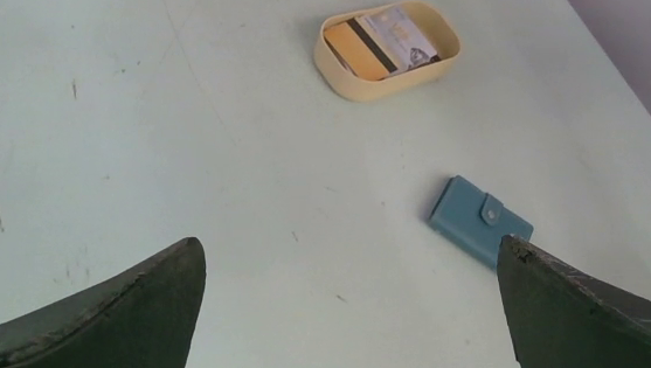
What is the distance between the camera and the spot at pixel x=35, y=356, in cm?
7.3cm
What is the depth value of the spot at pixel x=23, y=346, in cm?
7.4cm
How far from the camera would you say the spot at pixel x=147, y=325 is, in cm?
11.0cm
